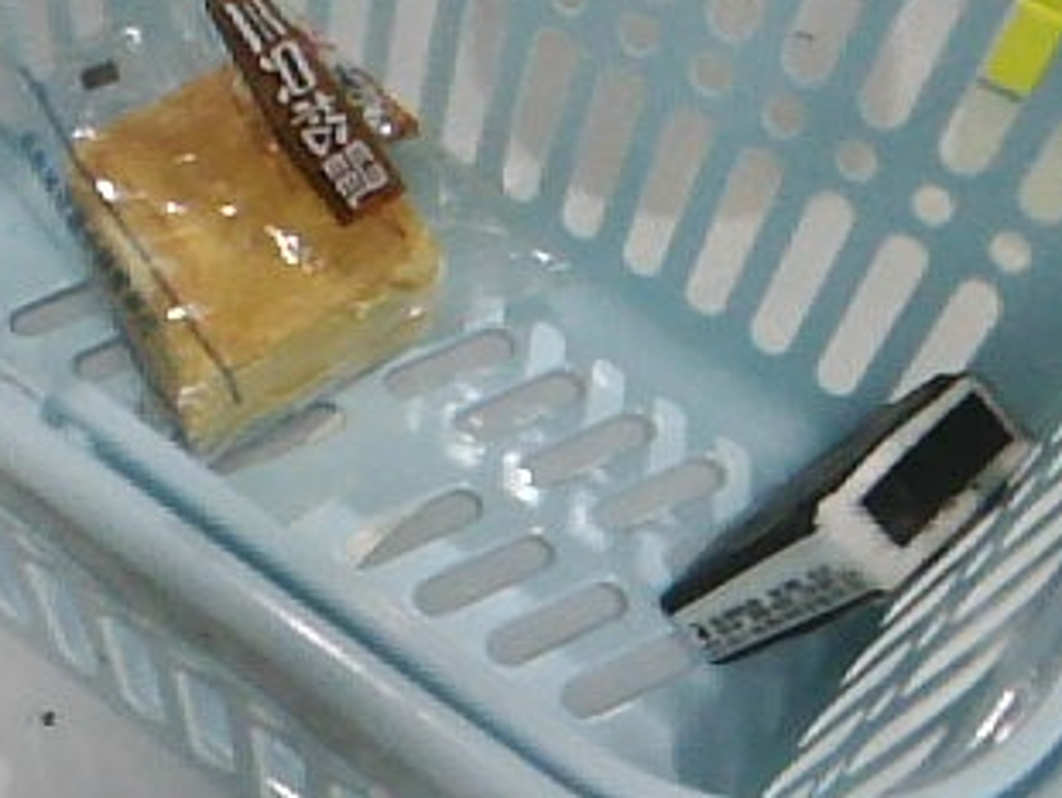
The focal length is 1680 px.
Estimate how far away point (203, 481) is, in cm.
21.9
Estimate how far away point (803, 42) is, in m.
0.368
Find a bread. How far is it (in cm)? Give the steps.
Pixel: (258, 303)
Opposite edges: (171, 93), (331, 380)
Apparent span = sqrt((331 - 171)^2 + (380 - 93)^2) = 329 px
Real span ≈ 8.0 cm
Distance from the camera = focal length * real span / apparent span = 1680 * 8.0 / 329 = 40.9 cm
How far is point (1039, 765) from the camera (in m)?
0.208
